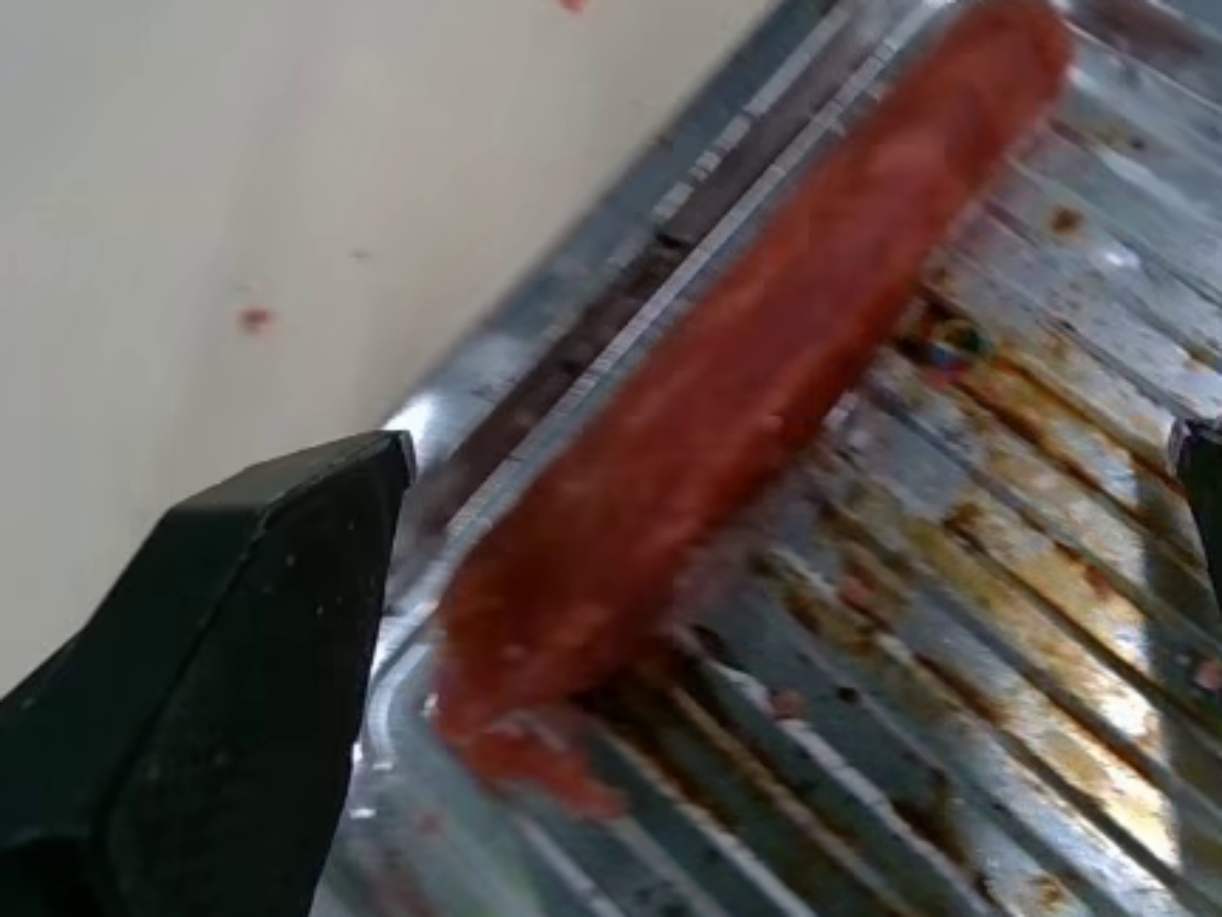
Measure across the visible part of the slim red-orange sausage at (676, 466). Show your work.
Physical size ≈ 10.3 cm
Endpoints: (483, 776), (956, 17)
Size in the image = √((956 - 483)² + (776 - 17)²) = 894 px
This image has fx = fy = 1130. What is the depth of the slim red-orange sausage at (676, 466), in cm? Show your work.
Distance from the camera = focal length × physical size / size in the image = 1130 × 10.3 / 894 = 13.0 cm
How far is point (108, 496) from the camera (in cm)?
14.7
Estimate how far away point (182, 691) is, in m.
0.061
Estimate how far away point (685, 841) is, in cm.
11.4
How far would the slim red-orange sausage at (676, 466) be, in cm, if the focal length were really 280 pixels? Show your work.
Distance from the camera = focal length × physical size / size in the image = 280 × 10.3 / 894 = 3.2 cm
